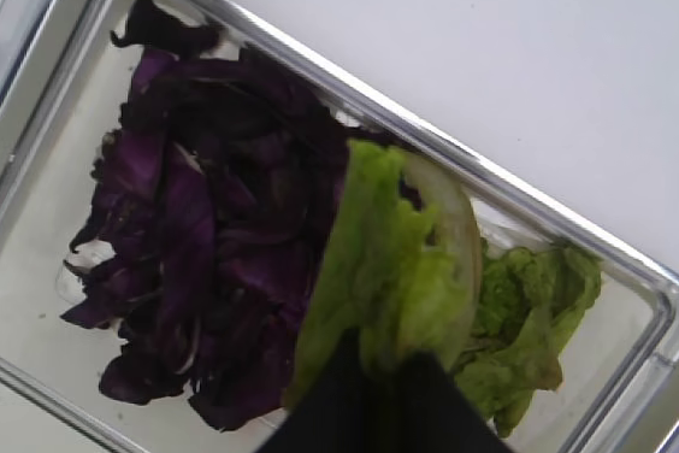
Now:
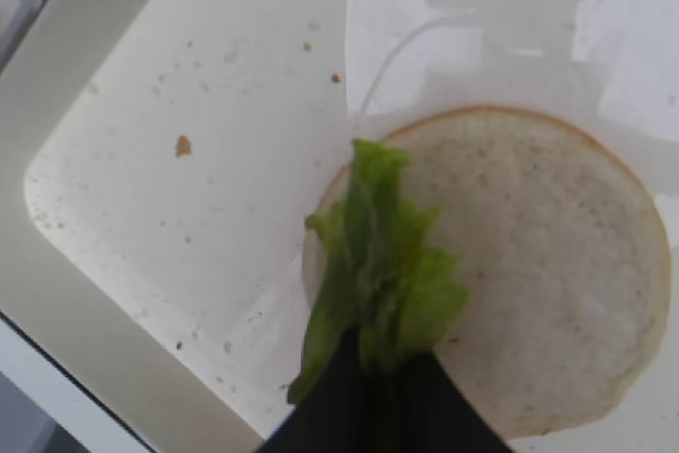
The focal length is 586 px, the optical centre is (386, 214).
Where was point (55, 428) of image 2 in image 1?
out of view
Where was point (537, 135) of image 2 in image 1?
out of view
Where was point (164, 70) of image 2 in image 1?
out of view
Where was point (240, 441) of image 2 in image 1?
out of view
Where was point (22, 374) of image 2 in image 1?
out of view
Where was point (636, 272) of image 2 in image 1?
out of view
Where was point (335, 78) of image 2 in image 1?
out of view
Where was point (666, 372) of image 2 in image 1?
out of view
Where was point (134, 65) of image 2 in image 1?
out of view
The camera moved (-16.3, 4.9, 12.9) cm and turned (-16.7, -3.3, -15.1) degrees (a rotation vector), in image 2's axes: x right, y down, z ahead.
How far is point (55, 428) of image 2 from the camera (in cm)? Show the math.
Same point in image 1: out of view, so can't triangulate
Depth by eye ~ 38.7 cm
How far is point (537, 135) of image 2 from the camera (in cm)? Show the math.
Same point in image 1: out of view, so can't triangulate
Depth by eye ~ 13.9 cm
